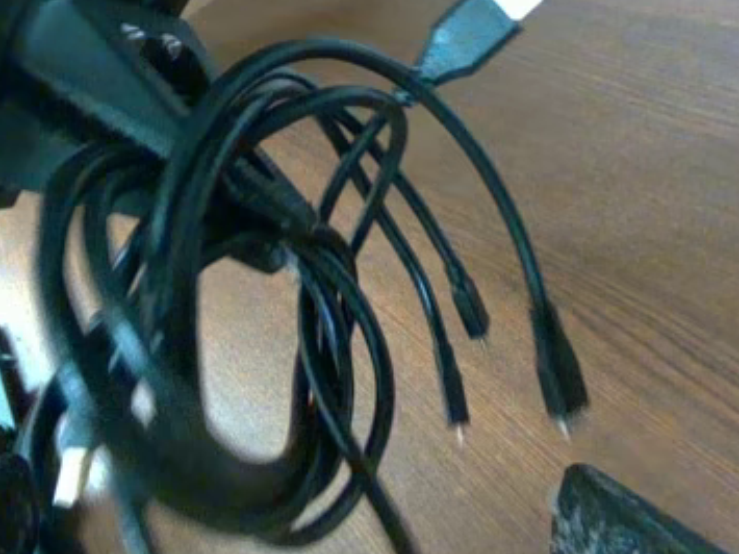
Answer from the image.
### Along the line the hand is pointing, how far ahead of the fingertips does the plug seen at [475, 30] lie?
About 120 mm.

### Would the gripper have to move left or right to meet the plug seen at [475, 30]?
Right.

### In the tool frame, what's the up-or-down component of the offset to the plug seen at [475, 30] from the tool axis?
Up 49 mm.

